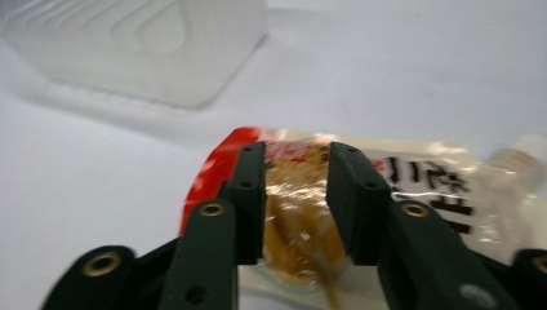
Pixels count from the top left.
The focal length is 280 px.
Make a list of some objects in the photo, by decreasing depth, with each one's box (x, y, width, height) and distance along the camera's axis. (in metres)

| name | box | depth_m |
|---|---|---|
| clear plastic container | [0, 0, 266, 107] | 0.171 |
| clear plastic bottle | [471, 134, 76, 130] | 0.130 |
| plastic food packet | [181, 128, 366, 181] | 0.115 |

